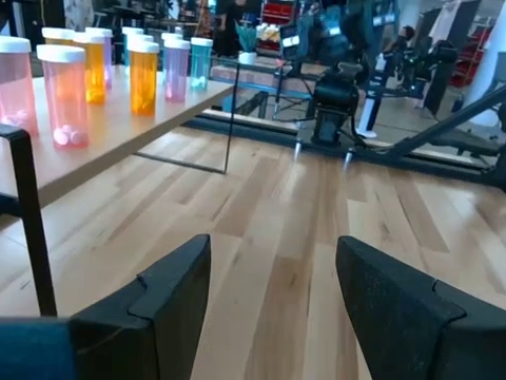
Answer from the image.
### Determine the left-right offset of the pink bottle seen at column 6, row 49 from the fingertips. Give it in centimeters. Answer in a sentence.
Relative to the jaws, the side-to-side position of the pink bottle seen at column 6, row 49 is 15.5 centimeters left.

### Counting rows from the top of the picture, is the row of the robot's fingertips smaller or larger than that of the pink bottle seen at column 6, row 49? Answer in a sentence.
The row number is larger for the robot's fingertips.

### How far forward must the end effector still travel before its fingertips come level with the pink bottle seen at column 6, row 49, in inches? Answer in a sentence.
Looking down the gripper's axis, the fingertips are behind the pink bottle seen at column 6, row 49 by 4.8 inches.

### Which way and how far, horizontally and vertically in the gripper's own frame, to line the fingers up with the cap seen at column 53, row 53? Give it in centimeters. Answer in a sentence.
It's 12.7 centimeters left and 6.5 centimeters up in the gripper's frame.

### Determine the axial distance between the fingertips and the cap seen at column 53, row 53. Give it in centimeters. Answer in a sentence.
The approach-axis offset between the TCP and the cap seen at column 53, row 53 is 12.0 centimeters.

